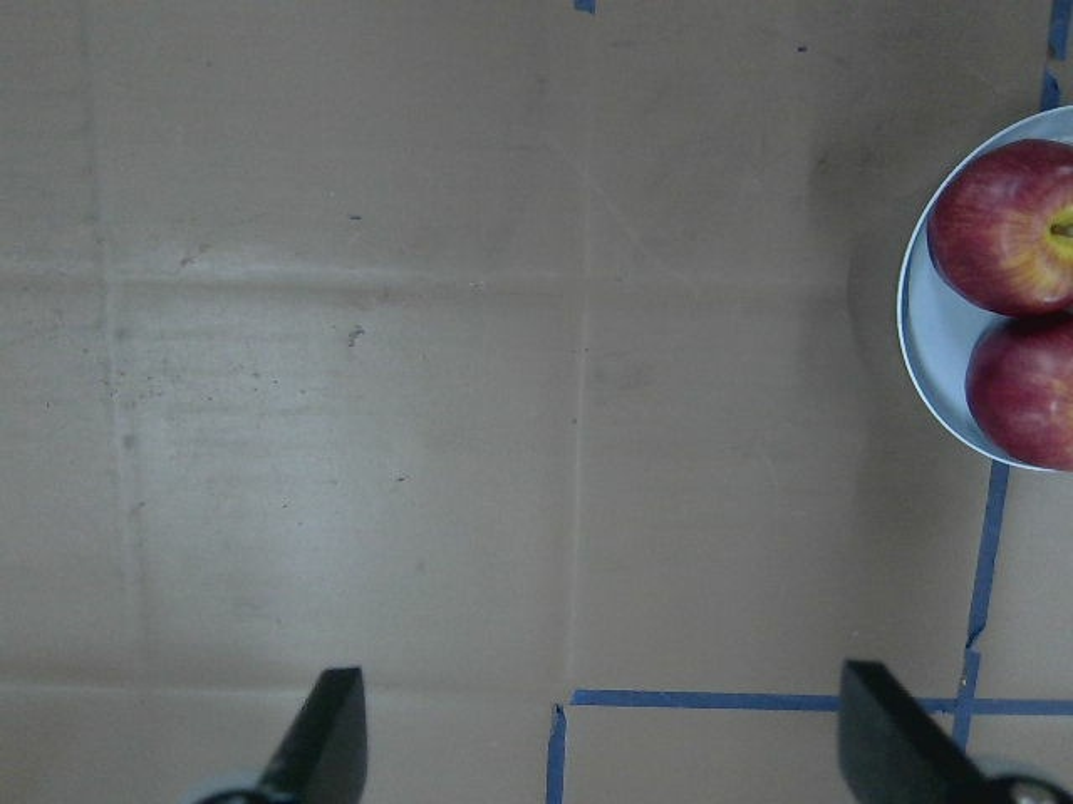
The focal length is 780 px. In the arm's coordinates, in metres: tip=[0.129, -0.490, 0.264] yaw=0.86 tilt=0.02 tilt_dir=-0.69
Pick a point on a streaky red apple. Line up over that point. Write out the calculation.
Streaky red apple: at (1000, 225)
Going straight down, the gripper lands at: (566, 451)
Gap right in the image ~ 0.184 m
Gap up in the image ~ 0.108 m
Image right, in the arm's axes = (cos(yaw), sin(yaw)) = (cos(0.86), sin(0.86)) = (0.652, 0.758)
Image up, in the arm's axes = (-sin(yaw), cos(yaw)) = (-0.758, 0.652)
Move = gap right * image right + gap up * image up = 0.184 * (0.652, 0.758) + 0.108 * (-0.758, 0.652) = (0.038, 0.210) m
Goal = tip + move = (0.129, -0.490) + (0.038, 0.210) = (0.167, -0.280) m
Length of the move = sqrt(0.038**2 + 0.210**2) = 0.213 m
Lined up before the move (within 0.02 m)? 0.213 >= 0.02, so no
